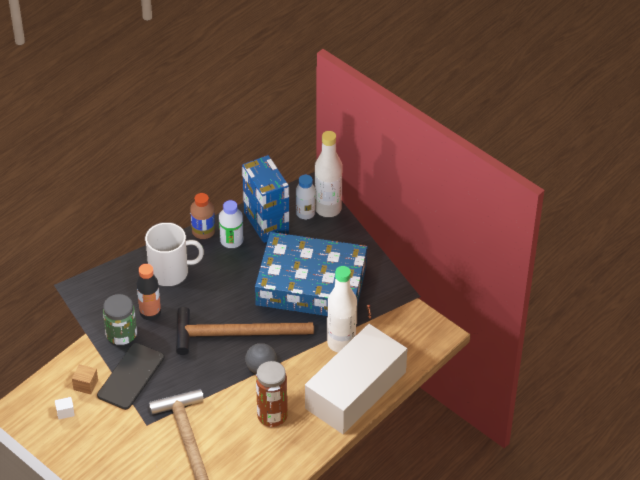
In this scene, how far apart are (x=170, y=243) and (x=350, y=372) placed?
0.544 metres

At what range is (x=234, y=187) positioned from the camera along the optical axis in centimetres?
512.7

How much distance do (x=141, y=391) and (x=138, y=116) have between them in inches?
60.38

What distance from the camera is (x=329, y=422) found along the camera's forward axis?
386.6cm

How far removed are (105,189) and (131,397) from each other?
4.301 ft

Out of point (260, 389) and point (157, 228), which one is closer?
point (260, 389)

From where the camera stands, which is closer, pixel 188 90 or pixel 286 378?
pixel 286 378

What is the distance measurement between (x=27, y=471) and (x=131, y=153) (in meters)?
1.917

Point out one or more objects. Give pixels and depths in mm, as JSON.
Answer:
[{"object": "block", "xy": [85, 379], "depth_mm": 3900}, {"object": "hammer", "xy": [184, 426], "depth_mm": 3840}]

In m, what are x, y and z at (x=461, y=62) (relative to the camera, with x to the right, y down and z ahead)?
(0.408, -0.512, 5.454)

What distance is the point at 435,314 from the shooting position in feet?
13.346

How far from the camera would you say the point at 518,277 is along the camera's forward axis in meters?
4.106

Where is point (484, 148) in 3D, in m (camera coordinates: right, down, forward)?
(0.455, -0.253, 5.228)

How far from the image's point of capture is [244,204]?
423.2 centimetres

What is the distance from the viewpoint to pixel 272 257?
4.088 meters

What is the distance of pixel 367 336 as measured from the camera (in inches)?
154.39

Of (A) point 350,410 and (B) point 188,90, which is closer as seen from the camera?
(A) point 350,410

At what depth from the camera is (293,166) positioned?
5180mm
